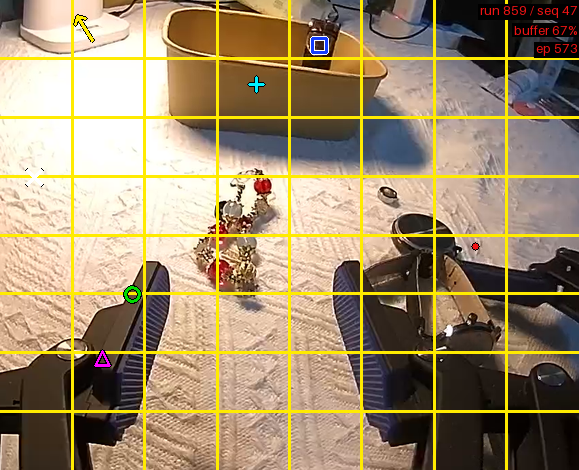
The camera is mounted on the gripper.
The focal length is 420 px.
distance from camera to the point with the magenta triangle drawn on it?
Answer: about 7.8 centimetres
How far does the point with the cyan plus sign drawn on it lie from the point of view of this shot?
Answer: about 25.3 centimetres
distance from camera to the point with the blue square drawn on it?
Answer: about 27.9 centimetres
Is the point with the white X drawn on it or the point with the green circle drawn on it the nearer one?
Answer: the point with the green circle drawn on it
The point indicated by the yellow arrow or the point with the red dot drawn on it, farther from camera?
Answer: the point indicated by the yellow arrow
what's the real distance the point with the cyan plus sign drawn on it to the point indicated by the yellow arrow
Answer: about 24.3 centimetres
